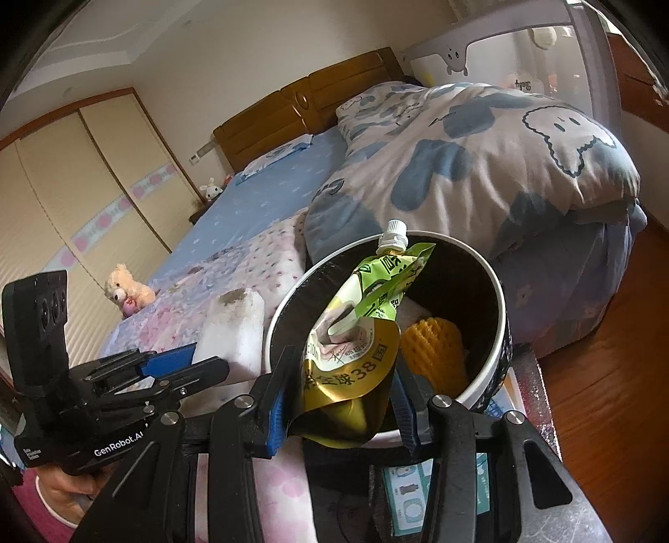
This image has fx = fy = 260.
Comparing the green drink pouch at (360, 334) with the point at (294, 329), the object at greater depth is the point at (294, 329).
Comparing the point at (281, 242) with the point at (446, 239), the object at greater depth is the point at (281, 242).
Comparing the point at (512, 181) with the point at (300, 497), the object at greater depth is the point at (512, 181).
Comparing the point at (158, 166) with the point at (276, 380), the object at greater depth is the point at (158, 166).
